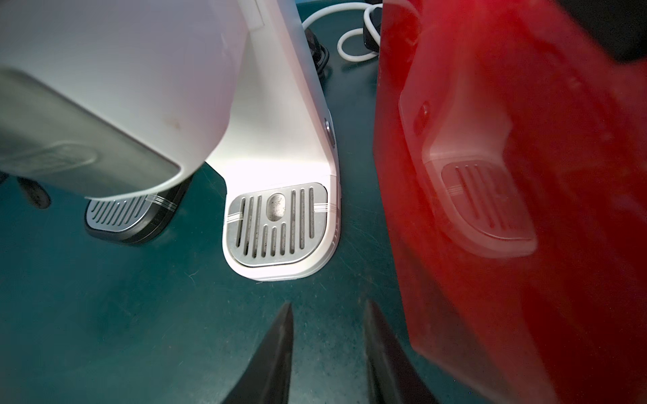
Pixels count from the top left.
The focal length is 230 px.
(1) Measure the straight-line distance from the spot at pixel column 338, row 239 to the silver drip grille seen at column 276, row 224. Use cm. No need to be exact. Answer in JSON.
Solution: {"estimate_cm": 6}
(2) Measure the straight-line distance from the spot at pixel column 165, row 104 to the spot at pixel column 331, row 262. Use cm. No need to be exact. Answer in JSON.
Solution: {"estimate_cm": 17}
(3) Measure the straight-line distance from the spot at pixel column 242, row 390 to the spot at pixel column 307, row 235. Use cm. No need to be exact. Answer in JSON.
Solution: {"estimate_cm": 15}
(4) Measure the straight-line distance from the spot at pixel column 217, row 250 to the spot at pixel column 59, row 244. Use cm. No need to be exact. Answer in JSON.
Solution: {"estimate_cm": 24}
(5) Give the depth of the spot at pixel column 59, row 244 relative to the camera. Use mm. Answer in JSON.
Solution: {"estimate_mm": 296}
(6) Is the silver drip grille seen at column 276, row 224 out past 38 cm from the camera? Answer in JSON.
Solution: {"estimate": false}
